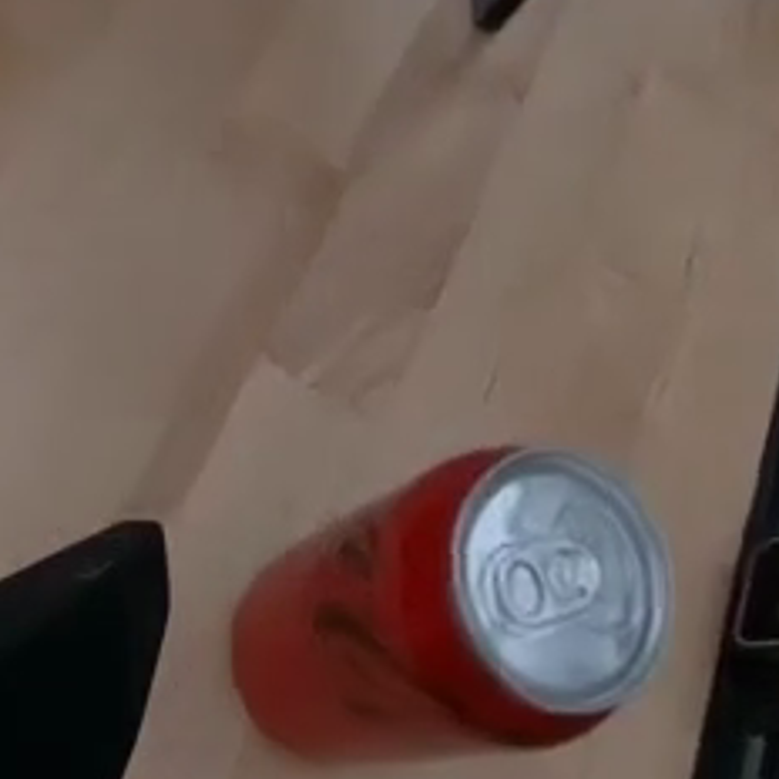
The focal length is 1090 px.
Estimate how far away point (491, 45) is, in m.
0.439
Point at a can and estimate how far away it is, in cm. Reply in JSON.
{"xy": [451, 629], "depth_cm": 21.0}
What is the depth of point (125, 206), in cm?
33.8
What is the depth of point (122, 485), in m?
0.310
